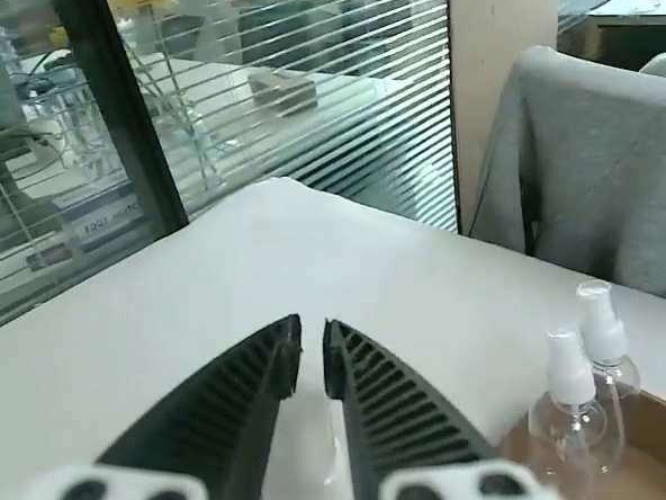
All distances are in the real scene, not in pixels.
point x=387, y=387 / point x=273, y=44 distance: 918 mm
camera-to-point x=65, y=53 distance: 693 mm
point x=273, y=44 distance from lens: 923 mm
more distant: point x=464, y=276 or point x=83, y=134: point x=83, y=134
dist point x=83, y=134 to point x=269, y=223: 296 mm
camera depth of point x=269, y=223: 746 mm
